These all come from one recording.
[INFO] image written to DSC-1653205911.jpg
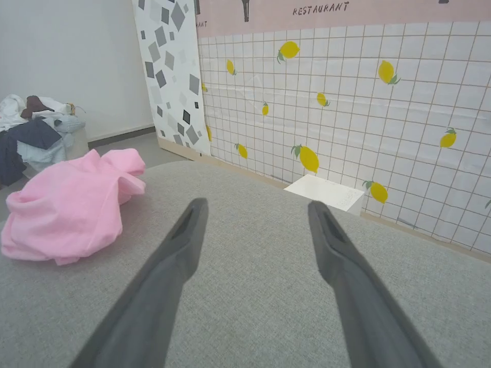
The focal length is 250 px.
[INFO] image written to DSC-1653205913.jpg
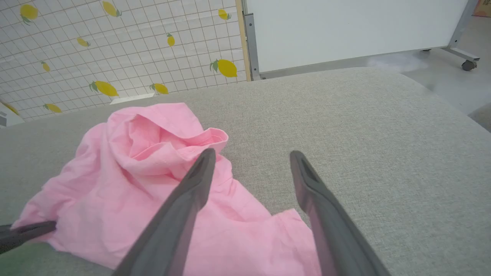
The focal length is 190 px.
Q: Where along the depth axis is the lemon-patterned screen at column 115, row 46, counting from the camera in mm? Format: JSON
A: {"estimate_mm": 779}
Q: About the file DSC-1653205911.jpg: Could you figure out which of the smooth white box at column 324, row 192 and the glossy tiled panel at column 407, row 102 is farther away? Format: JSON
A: {"estimate": "smooth white box"}
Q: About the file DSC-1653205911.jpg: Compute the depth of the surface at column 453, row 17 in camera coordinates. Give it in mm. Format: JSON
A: {"estimate_mm": 534}
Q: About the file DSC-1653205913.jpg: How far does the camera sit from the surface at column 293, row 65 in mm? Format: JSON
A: {"estimate_mm": 1057}
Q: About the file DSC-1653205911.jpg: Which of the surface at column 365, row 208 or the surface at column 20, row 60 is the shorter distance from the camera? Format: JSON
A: {"estimate": "surface at column 365, row 208"}
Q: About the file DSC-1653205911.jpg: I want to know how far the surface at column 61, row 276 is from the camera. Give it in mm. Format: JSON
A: {"estimate_mm": 265}
